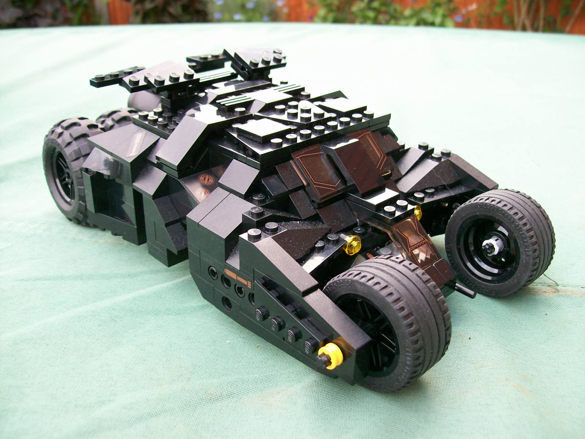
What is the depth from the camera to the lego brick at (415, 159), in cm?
28.3
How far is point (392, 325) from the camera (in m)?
0.200
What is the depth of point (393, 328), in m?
0.200
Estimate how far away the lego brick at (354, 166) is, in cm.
25.4
